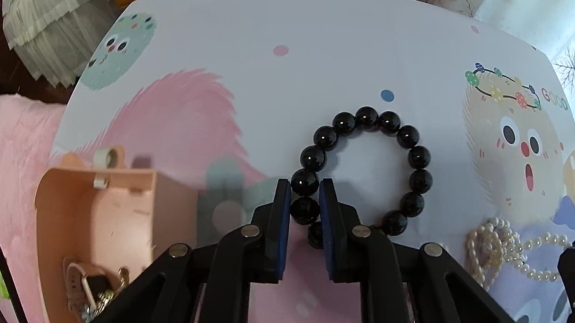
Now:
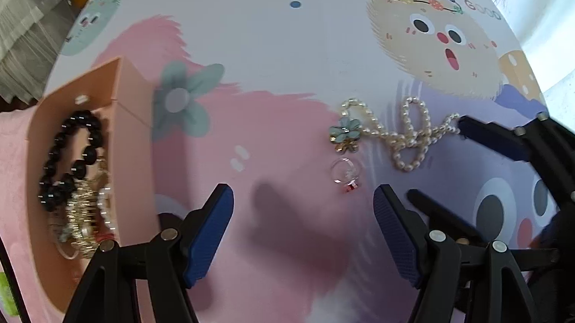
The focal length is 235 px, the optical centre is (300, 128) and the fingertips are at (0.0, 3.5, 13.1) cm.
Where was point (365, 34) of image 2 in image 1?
[461, 151]
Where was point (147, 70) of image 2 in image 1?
[188, 164]
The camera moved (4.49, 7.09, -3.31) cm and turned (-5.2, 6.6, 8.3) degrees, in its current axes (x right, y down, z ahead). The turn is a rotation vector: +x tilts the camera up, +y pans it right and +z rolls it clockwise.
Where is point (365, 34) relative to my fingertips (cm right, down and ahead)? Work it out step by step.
Same point in image 1: (461, 151)
Lens distortion: too large to triangulate
Depth ~ 19.1 cm
Right of the camera ~ 5.7 cm
Down from the camera ~ -8.4 cm
Offset = (right, down, depth) - fingertips = (5.7, -8.4, 19.1) - (0.0, 3.5, 13.1) = (5.7, -11.9, 6.0) cm
Between the fingers? no
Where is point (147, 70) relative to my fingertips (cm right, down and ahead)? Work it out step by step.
Same point in image 1: (188, 164)
Lens distortion: too large to triangulate
Depth ~ 17.0 cm
Right of the camera ~ -13.5 cm
Down from the camera ~ -5.0 cm
Offset = (right, down, depth) - fingertips = (-13.5, -5.0, 17.0) - (0.0, 3.5, 13.1) = (-13.5, -8.5, 3.9) cm
Between the fingers? no
